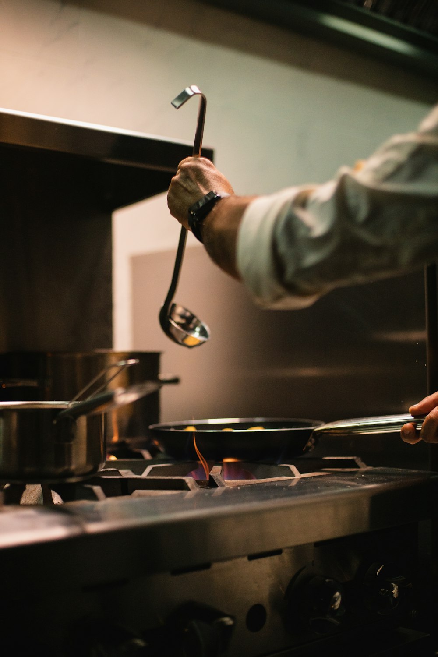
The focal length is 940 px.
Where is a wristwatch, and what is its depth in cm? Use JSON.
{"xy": [203, 211], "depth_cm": 98.9}
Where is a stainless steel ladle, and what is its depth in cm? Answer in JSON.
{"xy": [173, 311], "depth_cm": 127.9}
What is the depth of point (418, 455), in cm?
124.6
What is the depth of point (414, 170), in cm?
81.7
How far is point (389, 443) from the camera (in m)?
1.296
